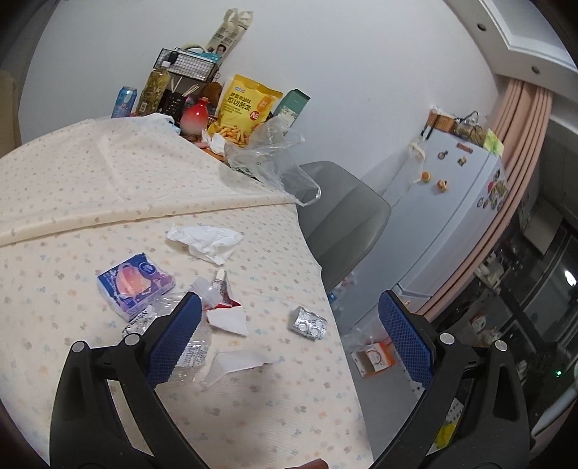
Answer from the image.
Ranking the point at [263, 213] and the point at [428, 146] by depth, the farther comes out as the point at [428, 146].
The distance from the camera to the point at [392, 213] is 117 cm.
Checking the point at [313, 406] against the point at [416, 168], the one with less depth is the point at [313, 406].
Relative to the camera, the point at [454, 255] sits at a depth of 97 cm.
